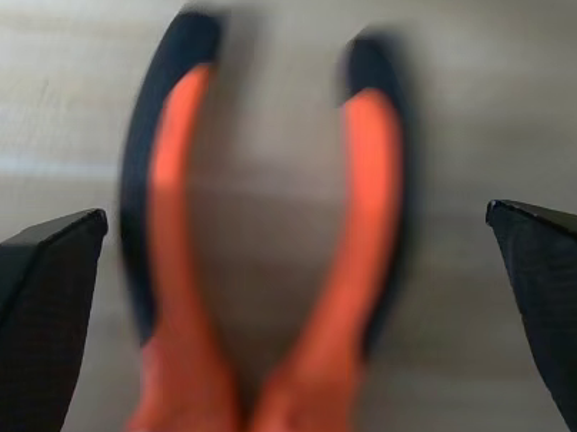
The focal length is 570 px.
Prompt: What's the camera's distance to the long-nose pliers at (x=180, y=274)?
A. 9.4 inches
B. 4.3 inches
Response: B

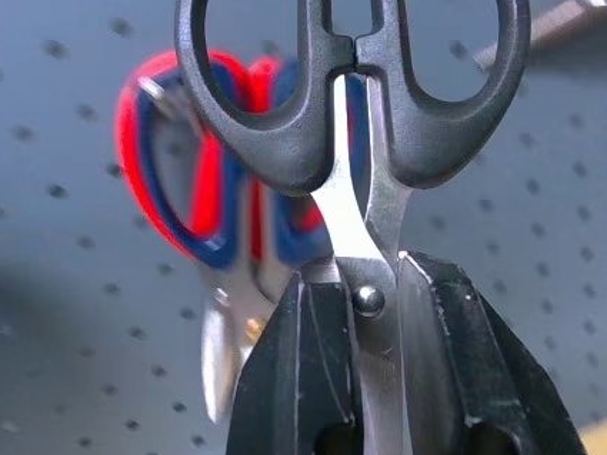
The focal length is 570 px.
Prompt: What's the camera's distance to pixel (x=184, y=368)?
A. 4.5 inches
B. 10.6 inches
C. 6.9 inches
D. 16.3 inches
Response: B

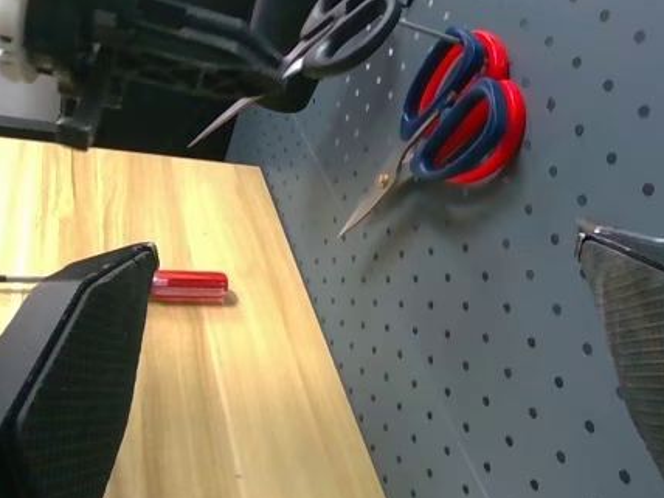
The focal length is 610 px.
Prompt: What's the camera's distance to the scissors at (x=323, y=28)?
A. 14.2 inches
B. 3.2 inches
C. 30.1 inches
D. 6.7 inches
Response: A

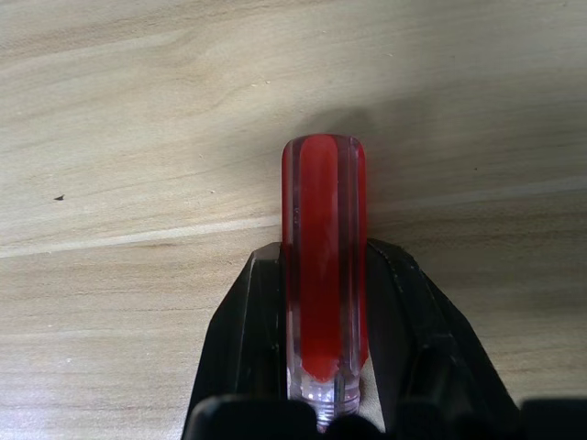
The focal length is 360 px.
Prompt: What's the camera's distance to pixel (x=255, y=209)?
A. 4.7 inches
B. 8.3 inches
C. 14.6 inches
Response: A

